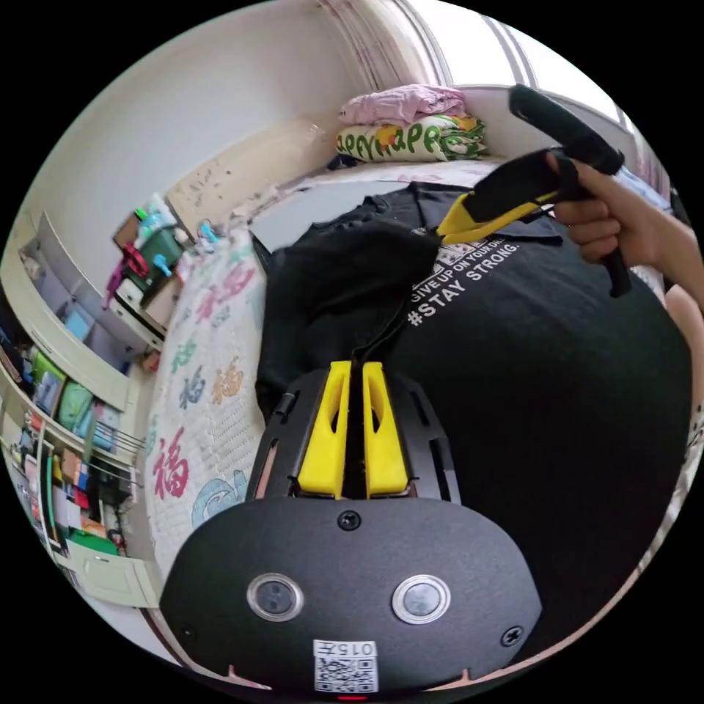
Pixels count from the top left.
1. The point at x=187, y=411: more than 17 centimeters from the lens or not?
Yes.
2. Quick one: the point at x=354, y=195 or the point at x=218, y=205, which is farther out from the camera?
The point at x=218, y=205.
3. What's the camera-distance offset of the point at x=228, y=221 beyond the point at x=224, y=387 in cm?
Around 97 centimeters.
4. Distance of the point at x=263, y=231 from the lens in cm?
Around 76 centimeters.
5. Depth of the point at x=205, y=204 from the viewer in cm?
Around 135 centimeters.
